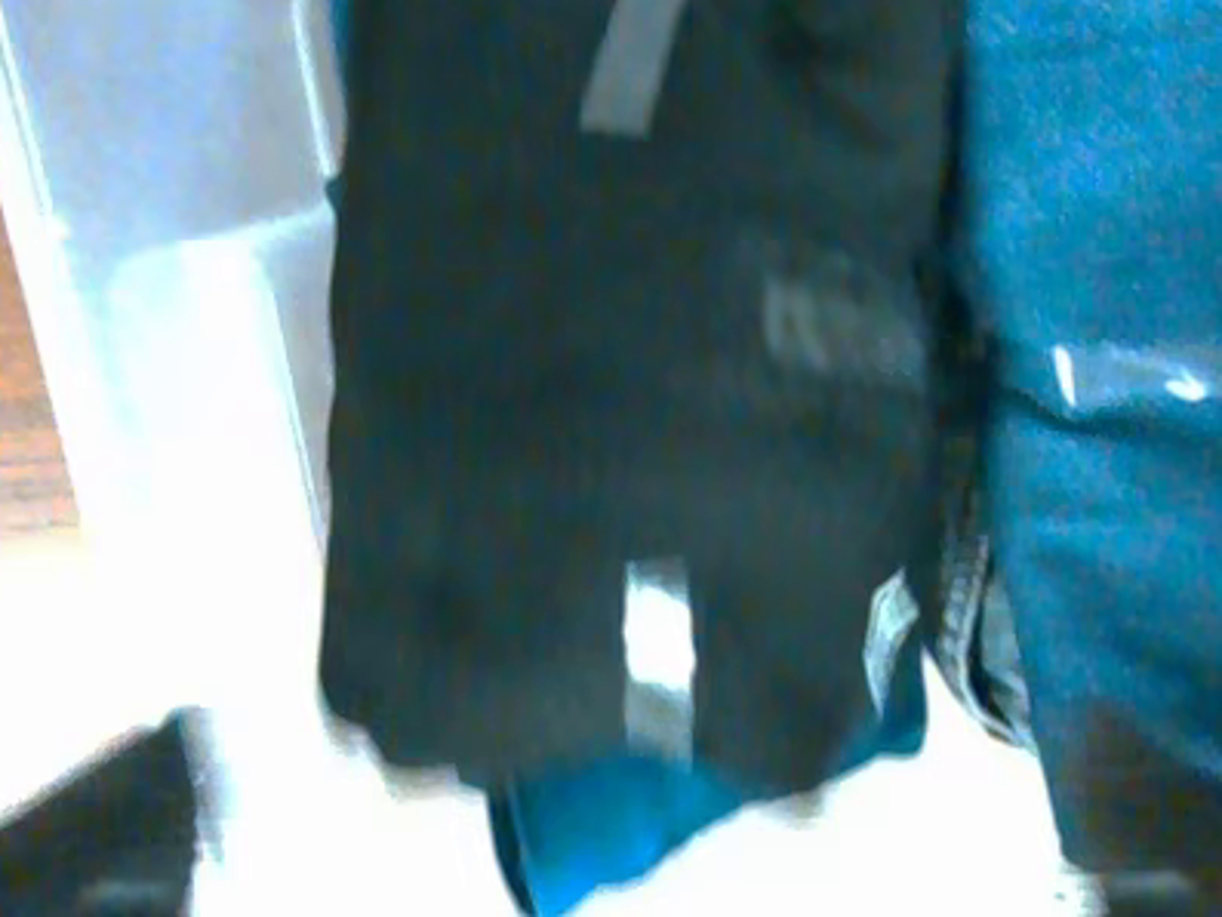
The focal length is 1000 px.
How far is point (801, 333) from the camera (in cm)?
18.7
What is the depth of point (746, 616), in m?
0.193
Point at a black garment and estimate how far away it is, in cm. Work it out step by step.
Pixel: (632, 389)
Edges: (333, 293), (923, 327)
Size in pixels = √((923 − 333)² + (327 − 293)²) = 591 px
True size ≈ 11.7 cm
Distance from the camera = focal length × true size / size in pixels = 1000 × 11.7 / 591 = 19.8 cm
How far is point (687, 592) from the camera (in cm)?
19.0
